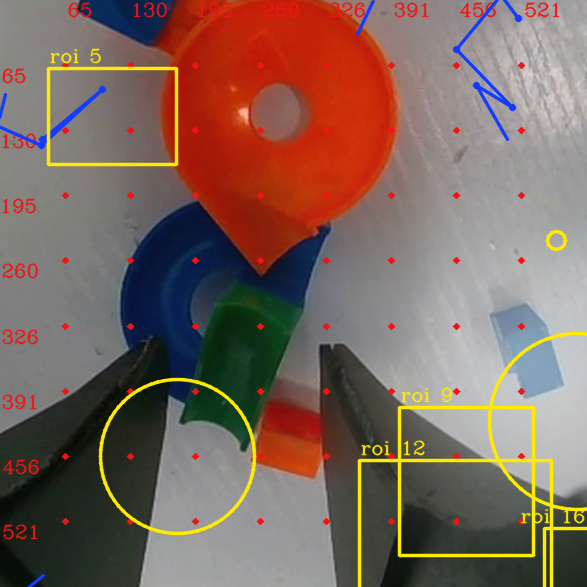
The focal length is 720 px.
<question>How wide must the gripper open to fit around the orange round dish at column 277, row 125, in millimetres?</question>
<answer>Best guess: 46 mm.</answer>
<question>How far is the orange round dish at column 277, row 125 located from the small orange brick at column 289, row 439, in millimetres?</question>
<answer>I get 73 mm.</answer>
